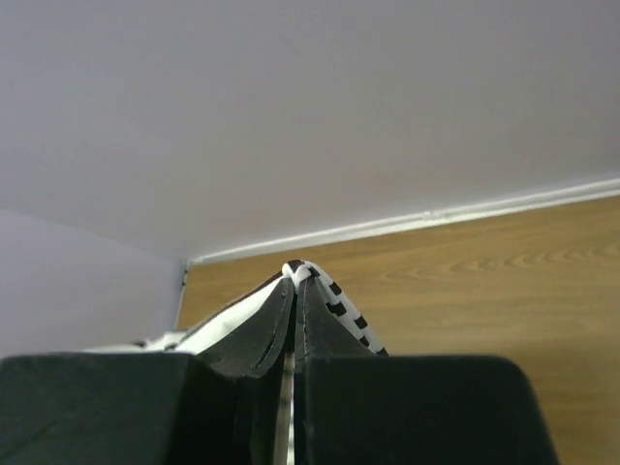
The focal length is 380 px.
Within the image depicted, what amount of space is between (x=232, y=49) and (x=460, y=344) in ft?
1.319

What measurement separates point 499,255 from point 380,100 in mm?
254

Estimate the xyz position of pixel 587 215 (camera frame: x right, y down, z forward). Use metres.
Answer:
(0.307, -0.022, 0.422)

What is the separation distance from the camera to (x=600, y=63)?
0.921 ft

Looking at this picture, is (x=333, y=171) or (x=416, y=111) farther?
(x=333, y=171)

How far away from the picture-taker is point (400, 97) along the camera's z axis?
1.109ft

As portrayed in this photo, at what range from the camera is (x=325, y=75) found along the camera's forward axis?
0.323m

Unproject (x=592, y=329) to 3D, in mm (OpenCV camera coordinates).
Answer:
(285, 96, 384)

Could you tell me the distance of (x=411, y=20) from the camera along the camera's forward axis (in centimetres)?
26.6

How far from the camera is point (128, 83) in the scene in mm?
361

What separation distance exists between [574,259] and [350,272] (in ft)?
0.966

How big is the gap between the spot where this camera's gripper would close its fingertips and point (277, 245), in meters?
0.573

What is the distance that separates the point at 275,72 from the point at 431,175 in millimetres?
225

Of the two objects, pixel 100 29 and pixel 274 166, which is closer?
pixel 100 29

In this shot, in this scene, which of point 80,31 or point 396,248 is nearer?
point 80,31

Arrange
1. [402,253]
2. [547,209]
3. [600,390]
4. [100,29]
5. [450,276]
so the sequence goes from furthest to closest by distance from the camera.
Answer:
[402,253], [450,276], [547,209], [600,390], [100,29]

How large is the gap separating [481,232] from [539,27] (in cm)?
27.5

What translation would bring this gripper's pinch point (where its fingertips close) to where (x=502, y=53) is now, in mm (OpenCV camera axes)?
(147, -154, 133)

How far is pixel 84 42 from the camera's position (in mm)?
318

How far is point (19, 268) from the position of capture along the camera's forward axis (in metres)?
0.686

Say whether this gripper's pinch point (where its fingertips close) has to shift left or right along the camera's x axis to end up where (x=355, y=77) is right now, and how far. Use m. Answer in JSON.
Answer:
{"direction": "right", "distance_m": 0.041}

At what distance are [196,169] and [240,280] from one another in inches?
12.38

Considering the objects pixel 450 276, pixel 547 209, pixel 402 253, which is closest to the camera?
pixel 547 209

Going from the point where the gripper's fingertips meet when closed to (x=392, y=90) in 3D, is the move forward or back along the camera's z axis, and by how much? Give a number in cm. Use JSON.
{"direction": "forward", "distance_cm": 18.1}

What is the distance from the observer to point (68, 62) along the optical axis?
0.342m

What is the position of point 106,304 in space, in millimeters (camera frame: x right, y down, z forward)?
(-426, 144, 787)

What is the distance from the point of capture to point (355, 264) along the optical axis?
0.596 meters
